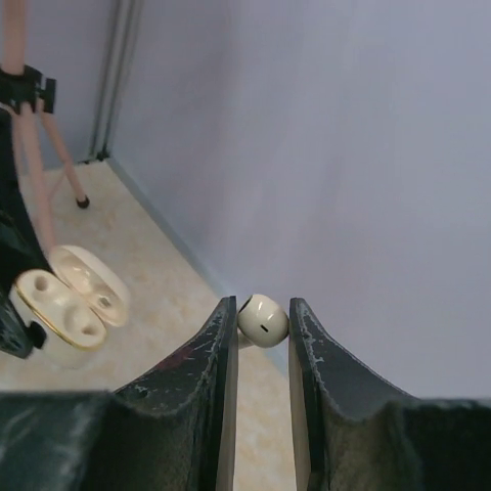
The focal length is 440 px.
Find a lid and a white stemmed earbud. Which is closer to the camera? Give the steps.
Lid: at (81, 270), depth: about 22.6 cm
White stemmed earbud: at (261, 319), depth: about 13.9 cm
Depths: 13.9 < 22.6
Answer: white stemmed earbud
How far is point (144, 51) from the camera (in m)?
0.713
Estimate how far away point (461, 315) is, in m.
0.497
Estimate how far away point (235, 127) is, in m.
0.636
